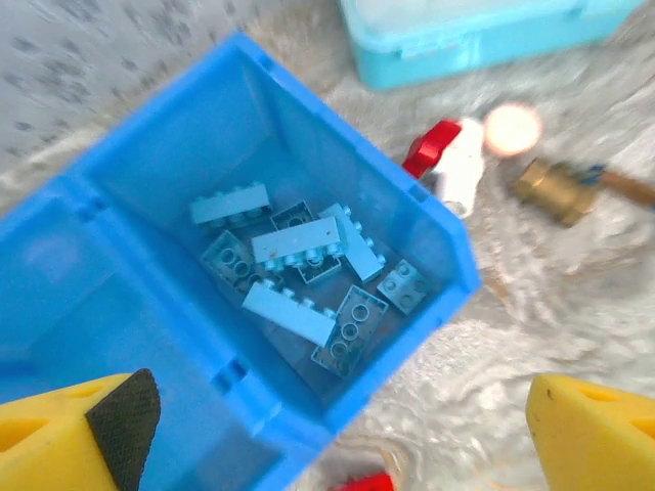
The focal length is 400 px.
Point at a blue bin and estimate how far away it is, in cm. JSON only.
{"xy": [107, 292], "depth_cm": 34.3}
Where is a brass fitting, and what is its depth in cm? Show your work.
Pixel: (551, 186)
Edges: (525, 170), (590, 210)
Size in the image = sqrt((590 - 525)^2 + (210 - 170)^2) = 76 px
True size ≈ 5.8 cm
Depth = focal length * true size / size in the image = 400 * 5.8 / 76 = 30.5 cm
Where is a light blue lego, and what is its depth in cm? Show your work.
Pixel: (278, 307)
Edges: (250, 290), (331, 331)
Size in the image = sqrt((331 - 250)^2 + (331 - 290)^2) = 91 px
True size ≈ 6.3 cm
Depth = focal length * true size / size in the image = 400 * 6.3 / 91 = 27.7 cm
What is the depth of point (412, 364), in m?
0.32
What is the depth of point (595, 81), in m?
0.38
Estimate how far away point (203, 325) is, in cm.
22.2
